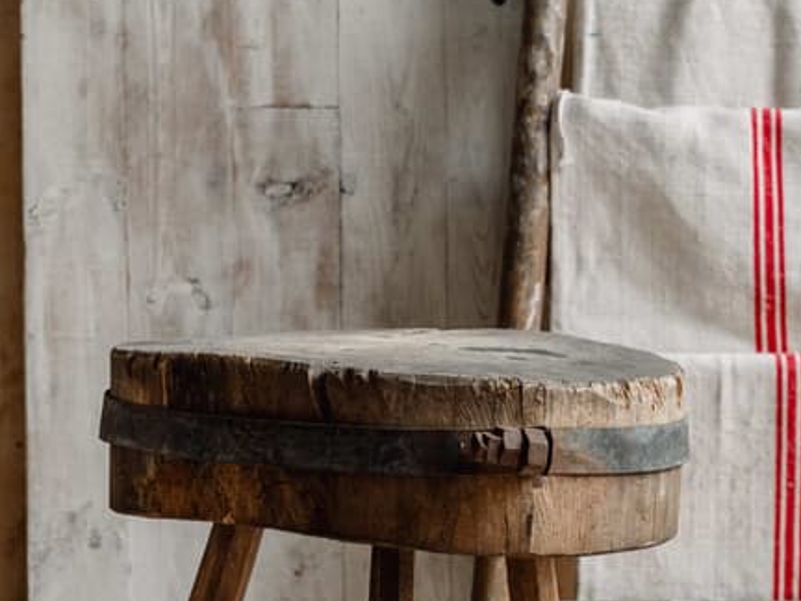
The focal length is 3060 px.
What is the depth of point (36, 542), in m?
2.76
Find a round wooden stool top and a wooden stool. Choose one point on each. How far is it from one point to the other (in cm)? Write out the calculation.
Round wooden stool top: at (403, 436), depth ~ 200.4 cm
Wooden stool: at (390, 492), depth ~ 201.3 cm
Difference in the image plane ~ 3.8 cm
Depth difference = 201.3 - 200.4 = 0.9 cm
Distance = sqrt(difference in the image plane**2 + depth difference**2) = sqrt(3.8**2 + 0.9**2) = 3.9 cm
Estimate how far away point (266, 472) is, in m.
2.06
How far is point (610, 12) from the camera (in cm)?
267.0
